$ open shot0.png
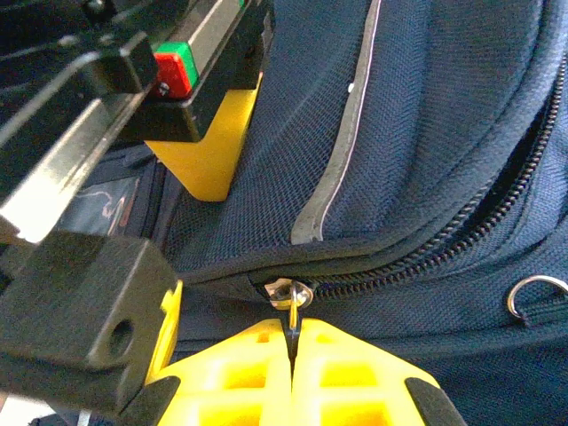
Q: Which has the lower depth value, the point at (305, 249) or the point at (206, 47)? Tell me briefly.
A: Pretty sure it's the point at (206, 47).
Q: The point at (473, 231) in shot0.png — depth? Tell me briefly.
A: It's roughly 9.5 cm from the lens.
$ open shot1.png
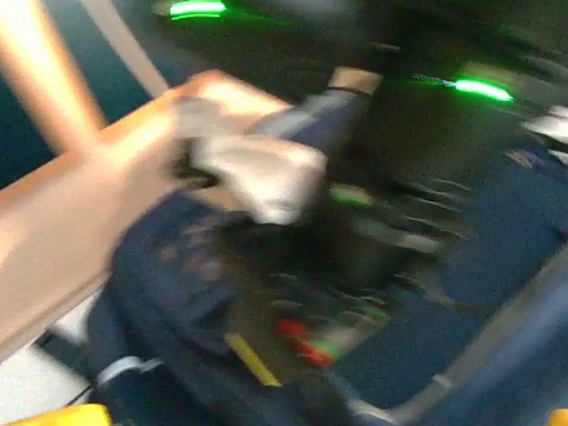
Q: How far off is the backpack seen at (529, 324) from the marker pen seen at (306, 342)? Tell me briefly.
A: That's roughly 13.4 cm.
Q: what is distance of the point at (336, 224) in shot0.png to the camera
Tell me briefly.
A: The point at (336, 224) in shot0.png sits about 9.4 cm away.
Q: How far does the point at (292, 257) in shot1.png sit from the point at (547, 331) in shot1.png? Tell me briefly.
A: Looks like 14.4 cm.
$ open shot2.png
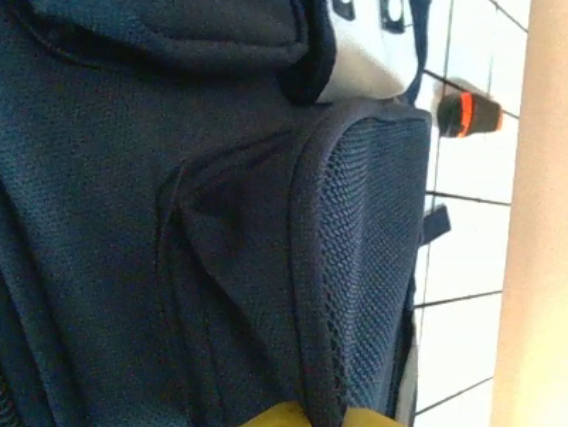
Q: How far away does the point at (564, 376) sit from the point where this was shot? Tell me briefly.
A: Somewhere near 64.5 cm.
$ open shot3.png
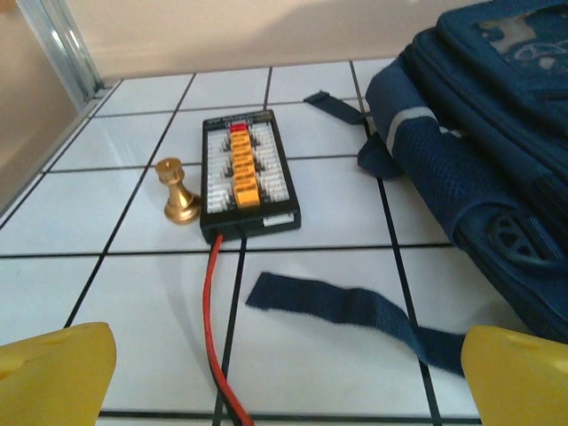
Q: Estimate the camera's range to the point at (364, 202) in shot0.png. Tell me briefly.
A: 9.5 cm.
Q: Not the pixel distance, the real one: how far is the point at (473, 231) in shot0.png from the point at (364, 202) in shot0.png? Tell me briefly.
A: Looks like 3.1 cm.
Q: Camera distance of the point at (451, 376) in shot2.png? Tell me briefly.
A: Its depth is about 56.1 cm.
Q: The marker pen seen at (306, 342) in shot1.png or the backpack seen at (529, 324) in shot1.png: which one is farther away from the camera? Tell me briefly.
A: The backpack is deeper.
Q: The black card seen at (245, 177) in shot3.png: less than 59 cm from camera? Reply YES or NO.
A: YES
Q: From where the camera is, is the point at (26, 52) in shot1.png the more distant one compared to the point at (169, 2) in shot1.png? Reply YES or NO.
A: YES
